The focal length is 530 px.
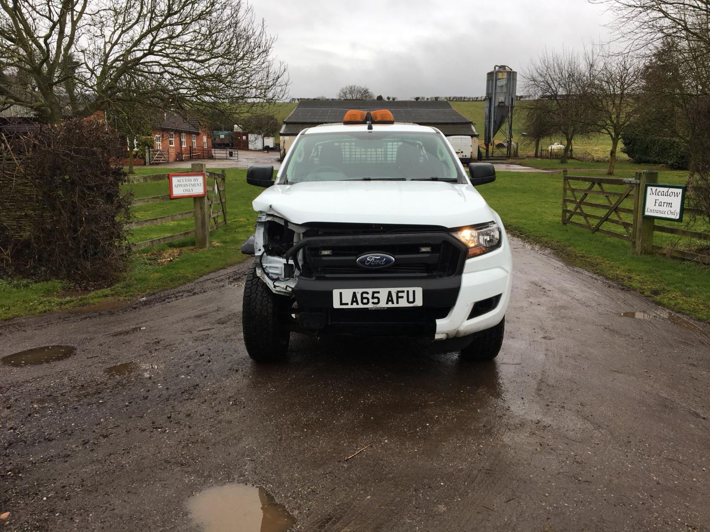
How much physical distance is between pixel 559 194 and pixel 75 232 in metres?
20.6

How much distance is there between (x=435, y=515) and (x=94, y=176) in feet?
21.7

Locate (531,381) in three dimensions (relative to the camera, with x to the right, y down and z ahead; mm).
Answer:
(1385, 910, 4137)

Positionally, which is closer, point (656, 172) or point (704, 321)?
point (704, 321)

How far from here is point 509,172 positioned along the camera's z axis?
36.3m

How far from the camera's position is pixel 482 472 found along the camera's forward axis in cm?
288

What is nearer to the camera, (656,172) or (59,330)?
(59,330)

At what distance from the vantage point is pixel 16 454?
3086 millimetres

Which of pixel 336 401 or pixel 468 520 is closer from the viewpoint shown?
pixel 468 520

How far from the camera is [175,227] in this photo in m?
13.7

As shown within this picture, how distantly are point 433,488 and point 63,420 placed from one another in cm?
249

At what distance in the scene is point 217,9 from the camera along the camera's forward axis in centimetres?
1855

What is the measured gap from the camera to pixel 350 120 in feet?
20.8

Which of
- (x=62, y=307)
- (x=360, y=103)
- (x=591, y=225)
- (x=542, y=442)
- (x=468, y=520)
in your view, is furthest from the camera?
(x=360, y=103)

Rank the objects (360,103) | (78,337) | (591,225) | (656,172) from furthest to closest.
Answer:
(360,103) → (591,225) → (656,172) → (78,337)

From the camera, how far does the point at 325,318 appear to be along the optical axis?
3.78m

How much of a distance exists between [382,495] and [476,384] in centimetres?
161

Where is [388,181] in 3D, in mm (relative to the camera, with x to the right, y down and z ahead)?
(311, -780, 4844)

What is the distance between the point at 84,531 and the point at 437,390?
2.43 meters

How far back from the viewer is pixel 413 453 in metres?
3.07

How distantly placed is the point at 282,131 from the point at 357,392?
177 feet

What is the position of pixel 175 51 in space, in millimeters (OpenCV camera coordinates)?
(-6326, -7550, 18578)

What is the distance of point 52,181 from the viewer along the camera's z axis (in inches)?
279
